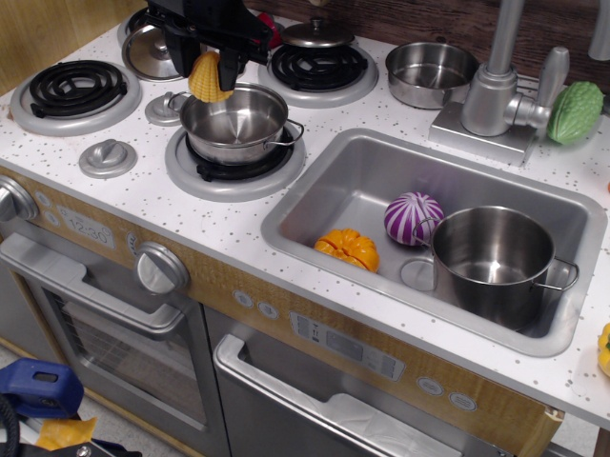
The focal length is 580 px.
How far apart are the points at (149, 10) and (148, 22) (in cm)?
0.9
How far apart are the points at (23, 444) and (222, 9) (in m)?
0.303
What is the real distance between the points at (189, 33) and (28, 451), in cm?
31.2
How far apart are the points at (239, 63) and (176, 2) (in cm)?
6.2
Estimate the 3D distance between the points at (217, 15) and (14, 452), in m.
0.301
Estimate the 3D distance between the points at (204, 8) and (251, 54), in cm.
5.0
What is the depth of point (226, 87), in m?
0.469
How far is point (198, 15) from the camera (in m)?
0.416
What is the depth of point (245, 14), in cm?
42.8
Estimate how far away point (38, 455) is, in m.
0.258
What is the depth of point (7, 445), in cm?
26.2
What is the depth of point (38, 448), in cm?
26.0
